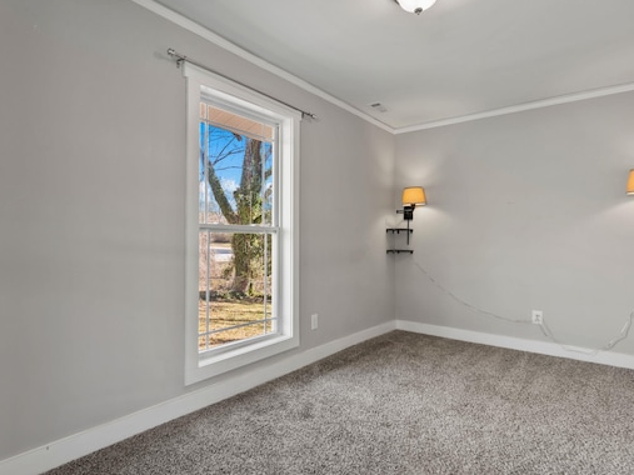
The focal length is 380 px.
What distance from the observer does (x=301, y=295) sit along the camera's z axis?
3.15 meters

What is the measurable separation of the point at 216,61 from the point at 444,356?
3.01m

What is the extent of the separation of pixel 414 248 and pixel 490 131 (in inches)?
55.2

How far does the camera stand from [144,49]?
2.03 metres

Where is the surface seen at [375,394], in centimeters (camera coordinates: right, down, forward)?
(39, 106, 261)

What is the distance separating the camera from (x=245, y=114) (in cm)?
281

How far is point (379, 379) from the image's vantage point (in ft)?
9.47

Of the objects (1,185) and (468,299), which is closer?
(1,185)

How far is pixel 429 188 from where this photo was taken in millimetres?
4347

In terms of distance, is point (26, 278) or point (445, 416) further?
point (445, 416)

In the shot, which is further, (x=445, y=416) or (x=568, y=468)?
(x=445, y=416)

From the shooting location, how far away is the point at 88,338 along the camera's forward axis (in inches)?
69.6

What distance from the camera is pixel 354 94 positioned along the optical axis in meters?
3.48

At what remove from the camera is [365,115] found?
400cm

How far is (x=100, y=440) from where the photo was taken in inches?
71.3

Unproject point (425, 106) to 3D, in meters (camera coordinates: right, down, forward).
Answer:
(1.04, -1.27, 3.84)

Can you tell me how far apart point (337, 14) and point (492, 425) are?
252 centimetres

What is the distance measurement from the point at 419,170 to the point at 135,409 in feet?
11.9

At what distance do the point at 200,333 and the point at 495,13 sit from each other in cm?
262

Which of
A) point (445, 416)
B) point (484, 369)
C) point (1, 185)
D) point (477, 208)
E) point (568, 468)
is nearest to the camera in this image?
point (1, 185)

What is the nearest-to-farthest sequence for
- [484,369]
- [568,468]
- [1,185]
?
[1,185] < [568,468] < [484,369]

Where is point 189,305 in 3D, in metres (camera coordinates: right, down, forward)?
(-0.76, 0.41, 2.22)

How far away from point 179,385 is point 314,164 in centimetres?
203
